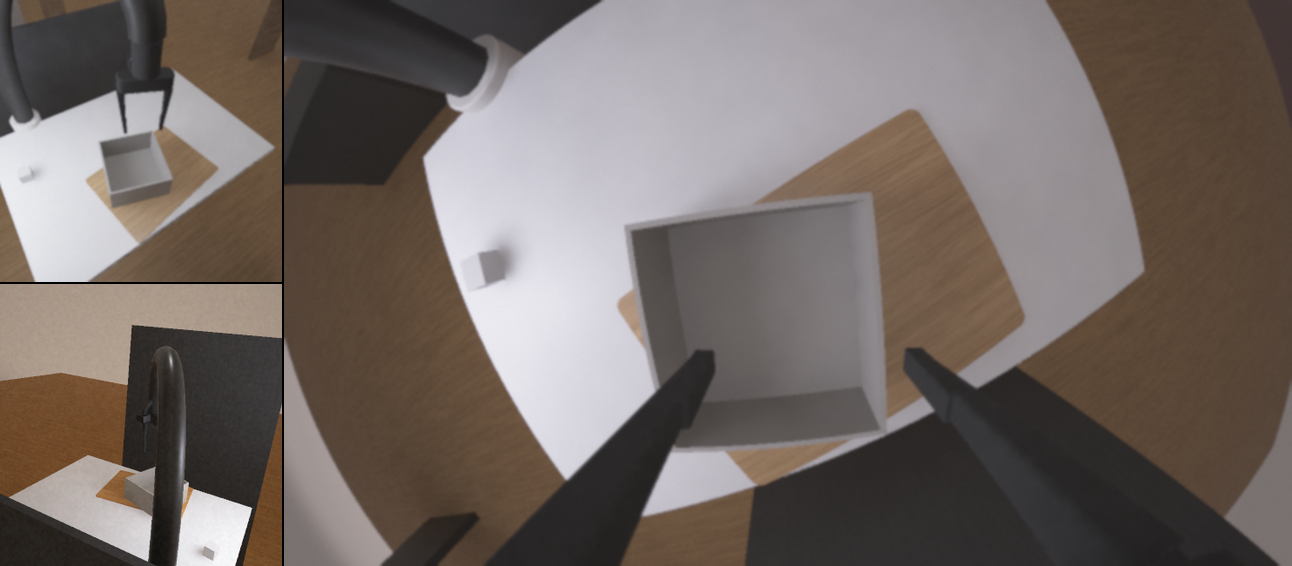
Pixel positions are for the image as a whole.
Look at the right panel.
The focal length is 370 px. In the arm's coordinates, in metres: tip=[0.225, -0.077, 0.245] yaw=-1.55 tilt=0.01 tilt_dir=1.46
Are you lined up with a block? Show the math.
Block: at (483, 269)
Where the gripper would land: (798, 290)
Error right in the image ≈ -0.303 m
Error up in the image ≈ 0.023 m
Image right, in the arm's axes = (cos(yaw), sin(yaw)) = (cos(-1.55), sin(-1.55)) = (0.021, -1.000)
Image up, in the arm's axes = (-sin(yaw), cos(yaw)) = (1.000, 0.021)
Move = error right × image right + error up × image up = -0.303 × (0.021, -1.000) + 0.023 × (1.000, 0.021) = (0.017, 0.303) m
Goal = tip + move = (0.225, -0.077) + (0.017, 0.303) = (0.242, 0.226) m
Length of the move = √(0.017² + 0.303²) = 0.303 m
Lined up (within 0.02 m)? 0.303 ≥ 0.02, so no
